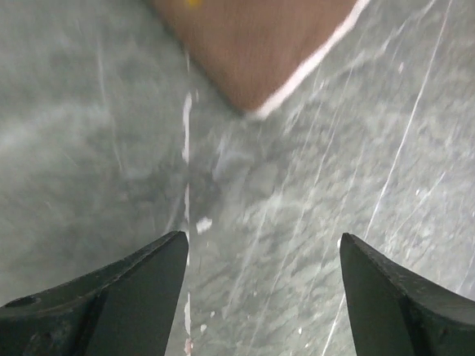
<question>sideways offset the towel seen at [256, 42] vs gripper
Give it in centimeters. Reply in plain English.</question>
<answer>Close to 0.3 cm left.</answer>
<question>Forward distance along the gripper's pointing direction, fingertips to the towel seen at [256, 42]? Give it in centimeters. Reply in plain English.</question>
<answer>6.5 cm ahead.</answer>
